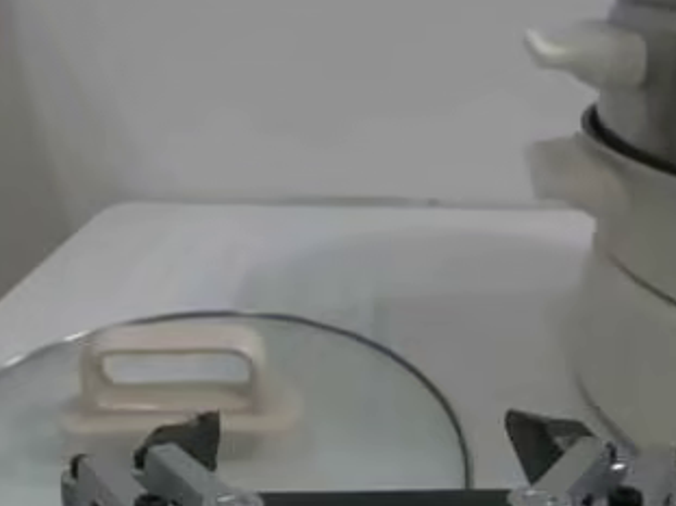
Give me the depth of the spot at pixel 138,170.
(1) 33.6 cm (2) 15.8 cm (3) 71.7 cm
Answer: (3)
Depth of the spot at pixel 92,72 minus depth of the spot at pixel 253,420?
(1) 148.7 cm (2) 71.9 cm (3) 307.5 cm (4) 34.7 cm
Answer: (4)
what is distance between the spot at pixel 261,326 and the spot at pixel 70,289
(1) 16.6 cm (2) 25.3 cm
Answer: (1)
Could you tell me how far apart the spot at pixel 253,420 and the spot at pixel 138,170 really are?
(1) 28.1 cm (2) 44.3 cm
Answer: (2)
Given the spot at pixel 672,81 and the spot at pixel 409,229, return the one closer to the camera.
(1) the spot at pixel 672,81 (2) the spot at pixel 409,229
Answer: (1)
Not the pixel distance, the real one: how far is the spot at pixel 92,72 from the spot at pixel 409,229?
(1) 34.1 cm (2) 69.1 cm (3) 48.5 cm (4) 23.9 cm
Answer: (1)
